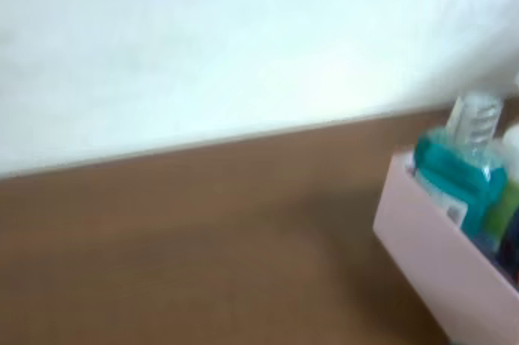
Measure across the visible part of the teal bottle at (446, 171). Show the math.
Physical span ≈ 6.6 cm
Opposite edges: (416, 174), (503, 168)
Span in the image = sqrt((503 - 416)^2 + (174 - 168)^2) = 87 px
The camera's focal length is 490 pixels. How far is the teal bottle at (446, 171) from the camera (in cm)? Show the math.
Distance = focal length * physical span / span in the image = 490 * 6.6 / 87 = 37.2 cm
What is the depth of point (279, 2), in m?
0.56
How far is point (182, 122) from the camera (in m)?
0.63
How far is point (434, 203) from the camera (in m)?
0.40
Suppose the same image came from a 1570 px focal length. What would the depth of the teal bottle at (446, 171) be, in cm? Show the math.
Distance = focal length * physical span / span in the image = 1570 * 6.6 / 87 = 119.1 cm
